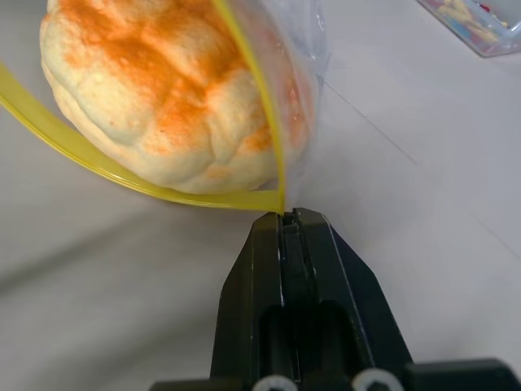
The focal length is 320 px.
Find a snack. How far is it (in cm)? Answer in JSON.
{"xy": [151, 77], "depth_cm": 7.8}
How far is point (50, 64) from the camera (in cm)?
7.9
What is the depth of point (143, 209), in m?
0.101
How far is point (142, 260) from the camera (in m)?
0.100
